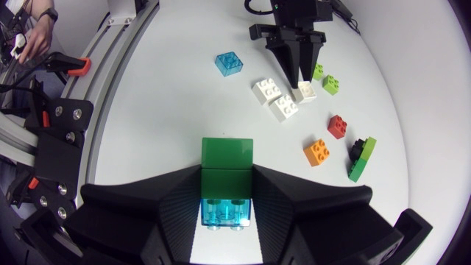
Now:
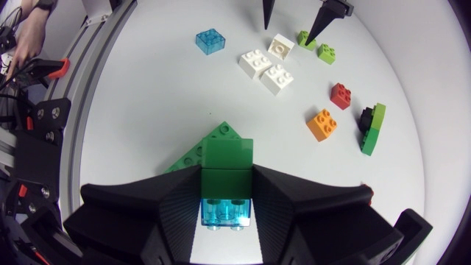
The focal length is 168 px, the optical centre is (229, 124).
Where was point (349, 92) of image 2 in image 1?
[345, 124]
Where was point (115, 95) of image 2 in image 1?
[135, 102]
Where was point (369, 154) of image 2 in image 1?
[355, 180]
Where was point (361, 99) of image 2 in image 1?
[356, 130]
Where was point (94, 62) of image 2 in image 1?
[117, 65]
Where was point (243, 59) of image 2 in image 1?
[257, 86]
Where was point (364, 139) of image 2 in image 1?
[352, 167]
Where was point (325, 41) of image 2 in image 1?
[331, 73]
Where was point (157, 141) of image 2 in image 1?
[174, 152]
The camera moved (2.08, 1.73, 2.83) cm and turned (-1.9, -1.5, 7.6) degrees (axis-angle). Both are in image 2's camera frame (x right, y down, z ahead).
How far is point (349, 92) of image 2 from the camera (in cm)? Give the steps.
Same point in image 1: (345, 124)
Lens distortion: too large to triangulate
Depth ≈ 22.6 cm
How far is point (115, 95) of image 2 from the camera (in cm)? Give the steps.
Same point in image 1: (135, 102)
Lens distortion: too large to triangulate
Depth ≈ 18.0 cm
